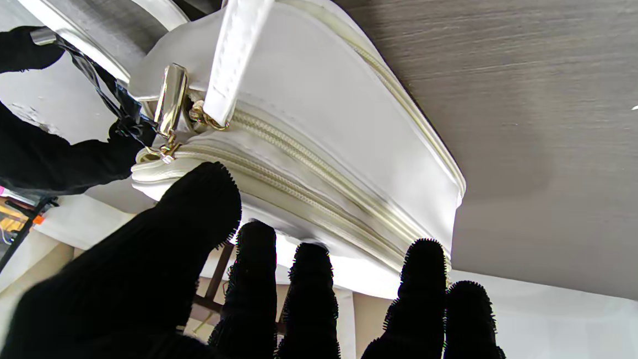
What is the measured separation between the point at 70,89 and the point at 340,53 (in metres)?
0.309

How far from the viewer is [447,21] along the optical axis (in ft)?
0.475

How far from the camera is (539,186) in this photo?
240 millimetres

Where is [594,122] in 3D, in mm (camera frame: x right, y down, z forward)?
(155, -32, 171)

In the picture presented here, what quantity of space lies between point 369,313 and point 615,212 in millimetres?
368

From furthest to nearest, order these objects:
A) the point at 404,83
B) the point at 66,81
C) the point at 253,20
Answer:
the point at 66,81 > the point at 404,83 > the point at 253,20

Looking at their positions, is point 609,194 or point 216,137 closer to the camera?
point 216,137

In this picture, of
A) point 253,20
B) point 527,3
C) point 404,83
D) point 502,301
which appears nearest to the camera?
point 253,20

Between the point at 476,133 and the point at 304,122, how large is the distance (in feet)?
0.441

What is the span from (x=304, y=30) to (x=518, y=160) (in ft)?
0.587

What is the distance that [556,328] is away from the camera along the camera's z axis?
40.6 cm

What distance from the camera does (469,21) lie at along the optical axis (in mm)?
142

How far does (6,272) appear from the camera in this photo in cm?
71.1

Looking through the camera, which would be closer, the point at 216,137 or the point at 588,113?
the point at 216,137

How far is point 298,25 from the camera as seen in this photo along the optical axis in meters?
0.141

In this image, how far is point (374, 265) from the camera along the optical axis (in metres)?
0.155

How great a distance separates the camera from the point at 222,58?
0.099m

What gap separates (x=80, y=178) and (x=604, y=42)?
303 millimetres

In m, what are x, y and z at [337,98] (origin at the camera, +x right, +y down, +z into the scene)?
(0.009, -0.039, 0.149)

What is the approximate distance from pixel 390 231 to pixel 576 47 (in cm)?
11.9

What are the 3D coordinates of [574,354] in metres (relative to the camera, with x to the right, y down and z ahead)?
(0.337, 0.230, 0.386)

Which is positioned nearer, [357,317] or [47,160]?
[47,160]

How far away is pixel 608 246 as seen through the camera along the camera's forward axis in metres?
0.295
